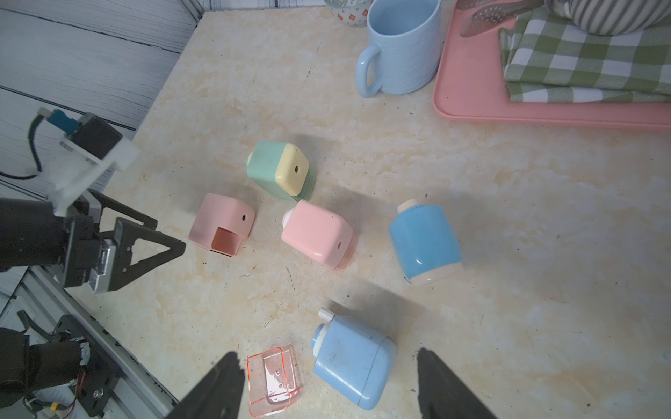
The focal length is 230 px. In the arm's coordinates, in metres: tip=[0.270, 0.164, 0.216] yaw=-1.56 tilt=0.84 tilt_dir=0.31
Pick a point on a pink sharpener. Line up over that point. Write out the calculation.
Pink sharpener: at (221, 224)
Spot straight below the gripper: (386, 326)
Offset right in the picture ≈ -0.213 m
Offset up in the picture ≈ 0.120 m
Picture right, in the arm's axes = (cos(yaw), sin(yaw)) = (cos(-1.56), sin(-1.56)) = (0.011, -1.000)
Picture up, in the arm's axes = (-sin(yaw), cos(yaw)) = (1.000, 0.011)
Move = offset right * picture right + offset up * picture up = -0.213 * (0.011, -1.000) + 0.120 * (1.000, 0.011) = (0.118, 0.214) m
New position = tip + move = (0.270, 0.164) + (0.118, 0.214) = (0.388, 0.378) m
Distance to move = sqrt(0.118^2 + 0.214^2) = 0.244 m
Lined up to begin with (within 0.02 m)? 0.244 >= 0.02, so no
